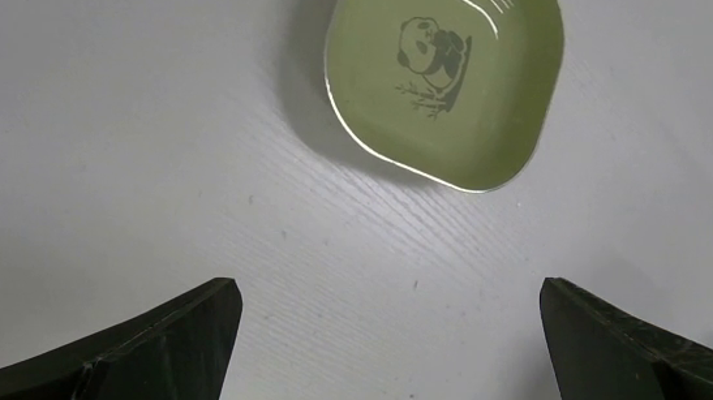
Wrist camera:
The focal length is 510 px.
- finger-to-light green plate @ (446, 46) gap: 207 mm.
